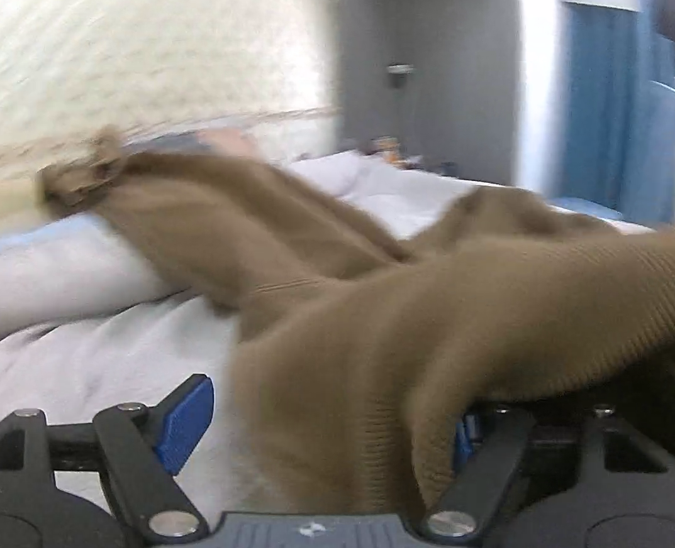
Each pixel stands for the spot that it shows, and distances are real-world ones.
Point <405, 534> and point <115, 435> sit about 5.8 centimetres from each other.
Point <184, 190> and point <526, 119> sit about 140.5 centimetres from each other.
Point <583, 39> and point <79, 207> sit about 236.2 centimetres from each other.
